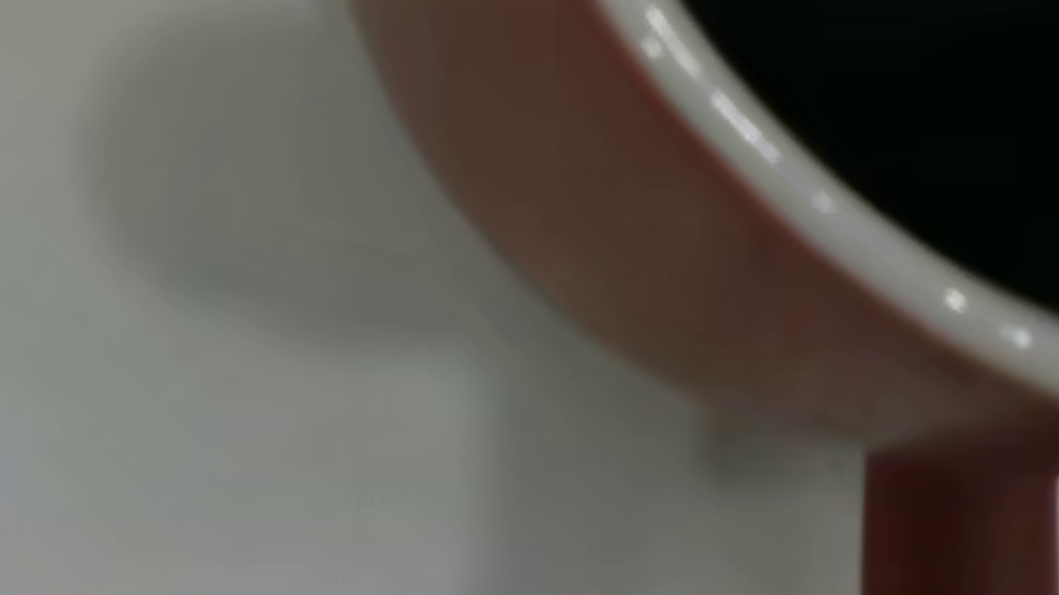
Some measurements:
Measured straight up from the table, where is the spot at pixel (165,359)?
0 mm

